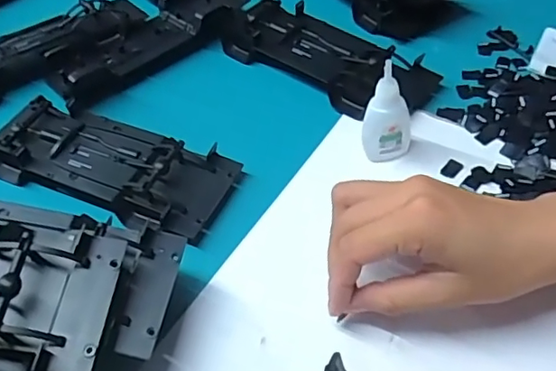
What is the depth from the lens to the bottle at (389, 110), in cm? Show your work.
Edges: (386, 59), (385, 161)
True size across the line of sight ≈ 7.1 cm
Size in pixels = sqrt((386 - 385)^2 + (161 - 59)^2) = 102 px
Focal length ≈ 550 px
Depth = focal length * true size / size in pixels = 550 * 7.1 / 102 = 38.3 cm
